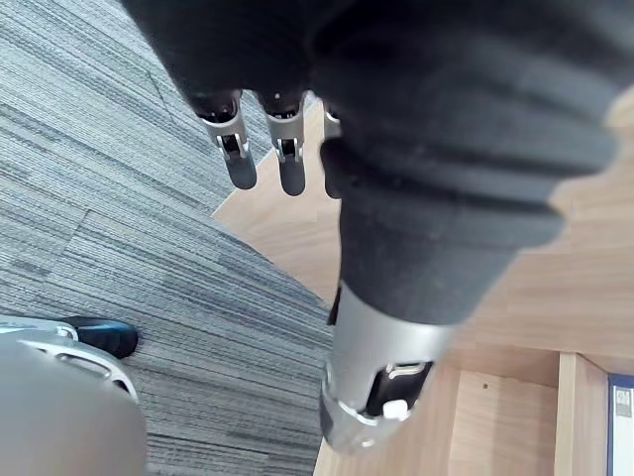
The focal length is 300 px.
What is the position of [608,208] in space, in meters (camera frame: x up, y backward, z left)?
(0.024, -0.186, -0.175)

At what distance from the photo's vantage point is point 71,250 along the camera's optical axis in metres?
0.476

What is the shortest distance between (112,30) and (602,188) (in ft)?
2.518

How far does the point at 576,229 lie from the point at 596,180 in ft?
0.151

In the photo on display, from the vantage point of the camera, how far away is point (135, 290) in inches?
20.19

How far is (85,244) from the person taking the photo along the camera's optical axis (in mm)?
487

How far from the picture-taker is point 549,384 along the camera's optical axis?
0.577m

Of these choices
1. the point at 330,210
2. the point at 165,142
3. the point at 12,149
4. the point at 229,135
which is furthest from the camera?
the point at 165,142

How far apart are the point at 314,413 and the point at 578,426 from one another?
0.466 metres

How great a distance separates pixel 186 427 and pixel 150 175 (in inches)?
17.84

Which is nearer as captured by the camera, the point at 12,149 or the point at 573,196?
the point at 573,196

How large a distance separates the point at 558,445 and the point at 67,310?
2.267 ft

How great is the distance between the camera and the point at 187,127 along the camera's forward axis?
60.0cm

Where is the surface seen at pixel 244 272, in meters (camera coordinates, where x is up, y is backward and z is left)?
(-0.052, -0.618, 0.168)

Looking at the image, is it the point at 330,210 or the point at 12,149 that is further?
the point at 12,149

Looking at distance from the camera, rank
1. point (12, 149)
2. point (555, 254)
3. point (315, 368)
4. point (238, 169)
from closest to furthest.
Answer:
point (238, 169) → point (555, 254) → point (12, 149) → point (315, 368)

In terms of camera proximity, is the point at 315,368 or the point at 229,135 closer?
the point at 229,135

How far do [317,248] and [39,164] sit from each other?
459 millimetres

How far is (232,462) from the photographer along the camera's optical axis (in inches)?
21.74

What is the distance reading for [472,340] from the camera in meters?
0.464

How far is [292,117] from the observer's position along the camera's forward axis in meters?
0.142

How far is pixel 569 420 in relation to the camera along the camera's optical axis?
0.348 m

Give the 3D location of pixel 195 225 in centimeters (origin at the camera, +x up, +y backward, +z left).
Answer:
(4.1, -58.1, 25.2)
